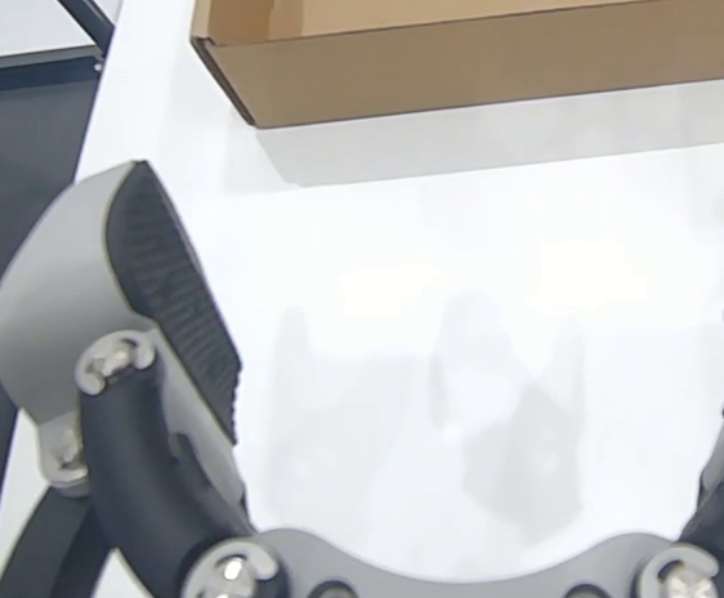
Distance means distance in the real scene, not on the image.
### I'm wondering how far point x=67, y=449 is from point x=251, y=276. A rough figure will do.
~19 cm

### Is point x=251, y=276 nearer the camera than point x=67, y=449, or is it the reverse?
Point x=67, y=449

### At what distance from the camera does point x=477, y=192 appear? A rough figure will do.
~27 cm

